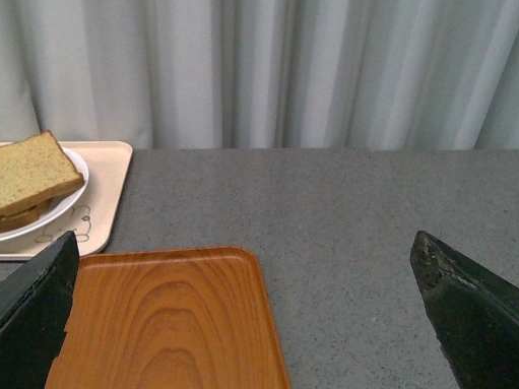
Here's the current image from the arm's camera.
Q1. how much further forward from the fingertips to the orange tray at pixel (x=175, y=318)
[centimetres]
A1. Around 18.7 centimetres forward.

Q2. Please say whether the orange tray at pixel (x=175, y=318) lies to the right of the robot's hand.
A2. no

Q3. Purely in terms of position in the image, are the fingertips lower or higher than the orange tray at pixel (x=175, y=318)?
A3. In the image, the fingertips appear higher than the orange tray at pixel (x=175, y=318).

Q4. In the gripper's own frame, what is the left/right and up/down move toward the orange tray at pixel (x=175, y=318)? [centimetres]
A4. Move the gripper 3.7 centimetres left and 27.6 centimetres down.

